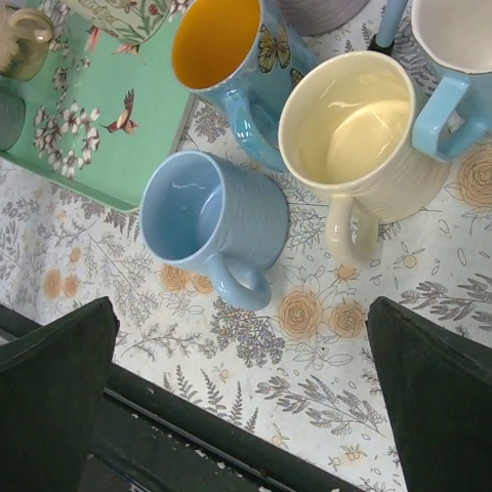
1. If someone blew on the beige mug near 10,31 from the side facing away from the middle of the photo, which way would it drift in the image, left or right?
[a] left [b] right
[b]
2. Looking at this photo, which side of the beige mug near 10,31 holds the light blue mug near 231,217, left or right?
[a] right [b] left
[a]
3. Is it wrong to say that the blue-handled mug near 258,72 sits right of the cream mug near 355,103 from the camera's point of view?
[a] no [b] yes
[b]
4. If I tell a helper to swap the cream mug near 355,103 with the light blue mug near 231,217, in which direction would they carry the cream mug near 355,103 across the image, left or right?
[a] right [b] left
[b]
5. If paint floods the photo upward from the bottom, does the light blue mug near 231,217 stay clear of it longer than the cream mug near 355,103?
[a] no [b] yes
[a]
6. Would a camera move just long enough to touch the beige mug near 10,31 be too short to touch the cream mug near 355,103?
[a] no [b] yes
[a]
